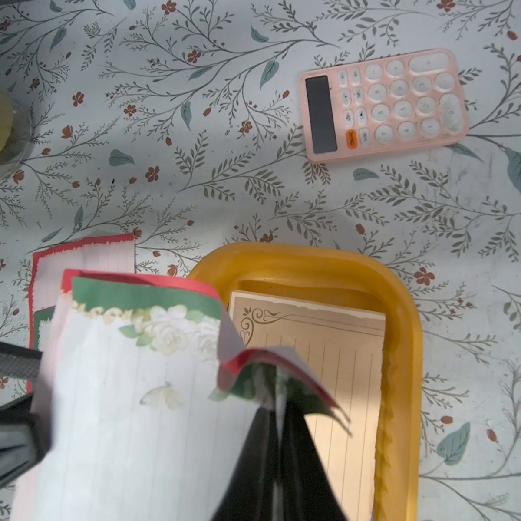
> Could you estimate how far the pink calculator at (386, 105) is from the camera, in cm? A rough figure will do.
~26 cm
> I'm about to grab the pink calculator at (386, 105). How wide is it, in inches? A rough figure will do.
~3 in
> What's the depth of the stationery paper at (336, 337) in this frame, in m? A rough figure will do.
~0.24 m
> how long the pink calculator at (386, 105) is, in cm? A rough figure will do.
~14 cm
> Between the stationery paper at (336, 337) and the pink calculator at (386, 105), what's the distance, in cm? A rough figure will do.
~20 cm
